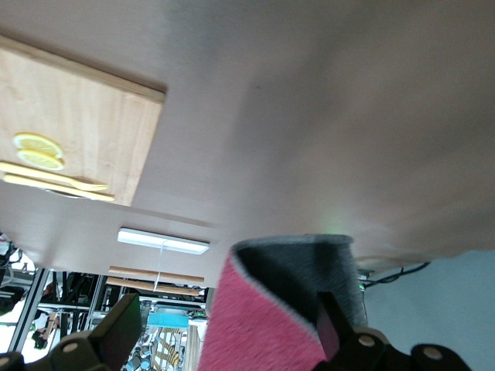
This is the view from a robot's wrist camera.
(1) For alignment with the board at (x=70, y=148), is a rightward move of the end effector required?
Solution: No
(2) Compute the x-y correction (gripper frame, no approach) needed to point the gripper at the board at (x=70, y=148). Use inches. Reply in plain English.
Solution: The sideways and vertical offset from the gripper's axis to the board at (x=70, y=148) is 9.4 inches left and 3.3 inches up.
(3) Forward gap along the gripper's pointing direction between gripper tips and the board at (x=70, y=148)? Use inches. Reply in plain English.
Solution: The remaining forward travel before the fingers are even with the board at (x=70, y=148) is 10.5 inches.
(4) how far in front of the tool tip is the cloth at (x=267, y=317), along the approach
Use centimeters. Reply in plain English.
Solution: The gripper's remaining advance to be level with the cloth at (x=267, y=317) is 3.6 centimeters.
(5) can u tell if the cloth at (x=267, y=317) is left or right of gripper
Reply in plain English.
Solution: The cloth at (x=267, y=317) is positioned to the gripper's right.
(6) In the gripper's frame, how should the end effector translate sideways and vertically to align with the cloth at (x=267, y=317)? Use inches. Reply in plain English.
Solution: To center the cloth at (x=267, y=317) on the tool axis, the gripper moves 0.9 inches right and 1.3 inches down.
